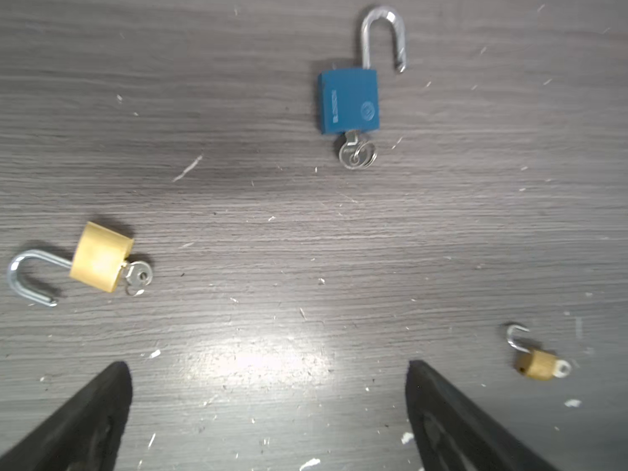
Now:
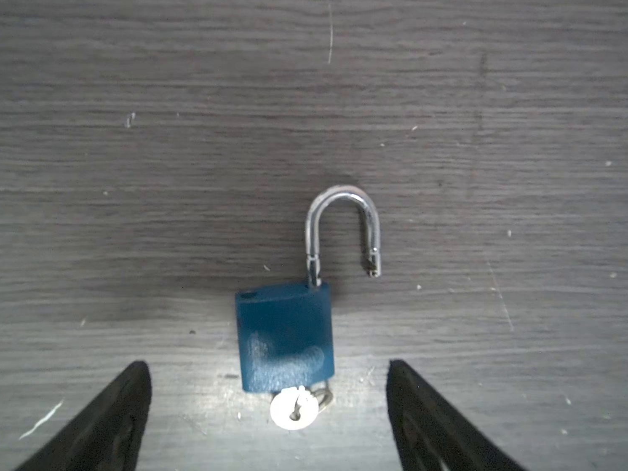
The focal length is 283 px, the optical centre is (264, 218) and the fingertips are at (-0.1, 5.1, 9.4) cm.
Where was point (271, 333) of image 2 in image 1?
[343, 91]
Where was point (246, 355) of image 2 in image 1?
[328, 105]
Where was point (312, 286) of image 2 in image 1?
[365, 66]
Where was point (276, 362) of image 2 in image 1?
[346, 110]
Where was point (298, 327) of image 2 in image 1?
[359, 89]
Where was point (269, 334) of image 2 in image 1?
[342, 92]
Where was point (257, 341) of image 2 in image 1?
[335, 96]
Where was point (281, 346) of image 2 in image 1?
[349, 100]
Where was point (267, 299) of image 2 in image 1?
[340, 70]
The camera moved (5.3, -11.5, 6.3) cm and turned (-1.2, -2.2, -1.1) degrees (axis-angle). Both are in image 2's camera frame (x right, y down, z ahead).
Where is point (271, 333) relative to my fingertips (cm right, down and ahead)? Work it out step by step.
Match in image 1: (343, 91)
Lens distortion: small, but non-square pixels can throw off triangulation
Depth by eye: about 10.6 cm
Right of the camera: about 0.2 cm
Down from the camera: about 4.0 cm
From the fingertips = (right, down, depth) - fingertips = (0.2, 4.0, 10.6) - (-0.1, 5.1, 9.4) = (0.3, -1.1, 1.2) cm
Between the fingers? no
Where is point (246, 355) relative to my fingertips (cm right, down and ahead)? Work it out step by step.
Match in image 1: (328, 105)
Lens distortion: small, but non-square pixels can throw off triangulation
Depth by eye: about 10.6 cm
Right of the camera: about -0.7 cm
Down from the camera: about 4.8 cm
From the fingertips = (right, down, depth) - fingertips = (-0.7, 4.8, 10.6) - (-0.1, 5.1, 9.4) = (-0.6, -0.3, 1.2) cm
Between the fingers? maybe
